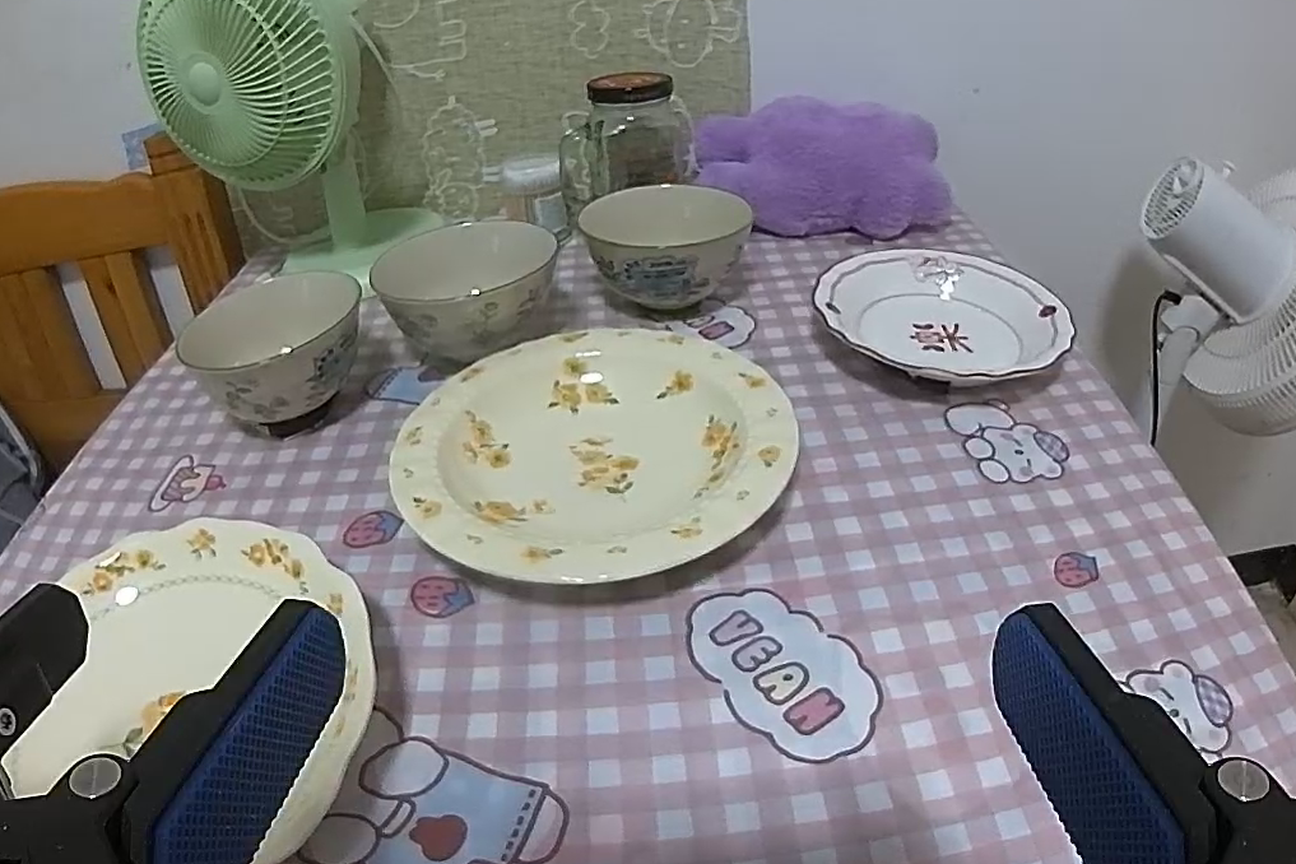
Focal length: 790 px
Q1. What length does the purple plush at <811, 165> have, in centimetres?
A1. 21.0 cm

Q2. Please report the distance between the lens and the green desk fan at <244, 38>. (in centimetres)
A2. 44.8 cm

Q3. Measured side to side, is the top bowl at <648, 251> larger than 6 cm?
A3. yes

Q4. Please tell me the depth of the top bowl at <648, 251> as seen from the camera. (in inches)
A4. 19.3 in

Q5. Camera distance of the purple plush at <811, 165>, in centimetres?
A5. 63.9 cm

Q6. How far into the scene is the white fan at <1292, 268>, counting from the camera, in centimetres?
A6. 55.3 cm

